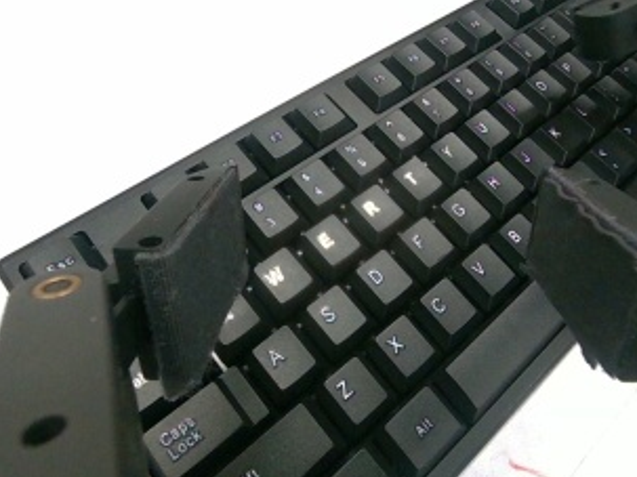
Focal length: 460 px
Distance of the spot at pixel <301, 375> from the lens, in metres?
Close to 0.124 metres.
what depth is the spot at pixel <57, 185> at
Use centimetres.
About 16.6 centimetres from the camera.
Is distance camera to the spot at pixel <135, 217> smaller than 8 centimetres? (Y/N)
N.
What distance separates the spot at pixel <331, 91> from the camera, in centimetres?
Looks like 17.1 centimetres.
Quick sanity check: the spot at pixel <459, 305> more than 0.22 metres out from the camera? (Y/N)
N.
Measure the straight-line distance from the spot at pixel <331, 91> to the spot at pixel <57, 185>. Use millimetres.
Close to 102 millimetres.
